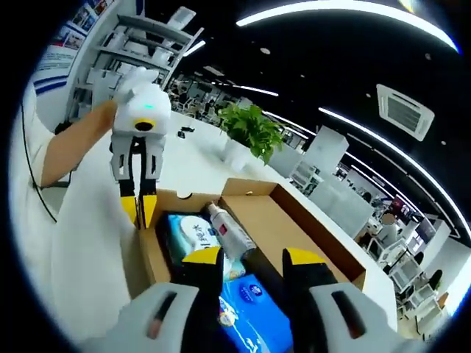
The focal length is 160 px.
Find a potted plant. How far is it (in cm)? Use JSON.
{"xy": [252, 132], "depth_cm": 69.8}
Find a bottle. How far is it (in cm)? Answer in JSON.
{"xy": [234, 239], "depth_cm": 21.1}
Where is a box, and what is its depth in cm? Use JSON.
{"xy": [274, 218], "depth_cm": 30.6}
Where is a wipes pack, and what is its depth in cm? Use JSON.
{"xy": [192, 234], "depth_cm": 20.6}
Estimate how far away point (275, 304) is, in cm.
16.0
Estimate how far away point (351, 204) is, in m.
0.893
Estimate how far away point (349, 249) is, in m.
0.616
